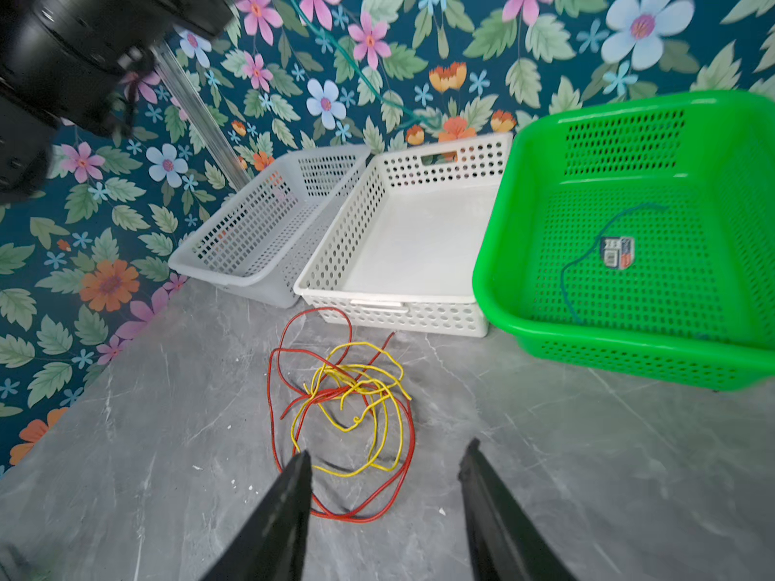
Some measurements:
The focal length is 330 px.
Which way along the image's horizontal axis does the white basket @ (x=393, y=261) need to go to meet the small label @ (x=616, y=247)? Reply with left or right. right
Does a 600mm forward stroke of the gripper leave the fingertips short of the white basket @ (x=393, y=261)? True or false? false
